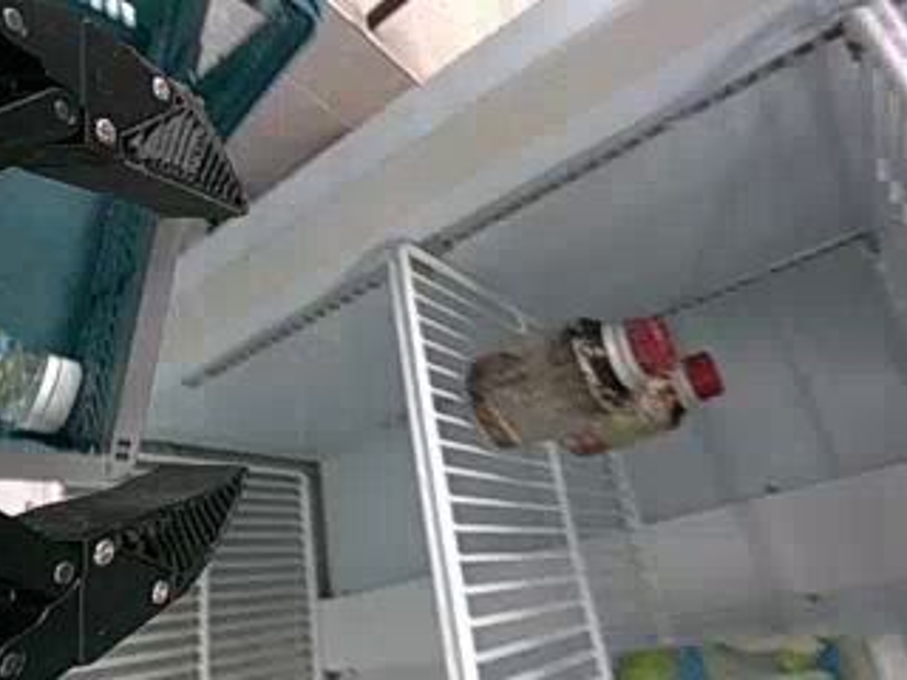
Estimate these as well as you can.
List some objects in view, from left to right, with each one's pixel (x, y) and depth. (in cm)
- brown bottle red cap: [650, 341], 35.9 cm
- brown bottle red cap: [701, 372], 46.7 cm

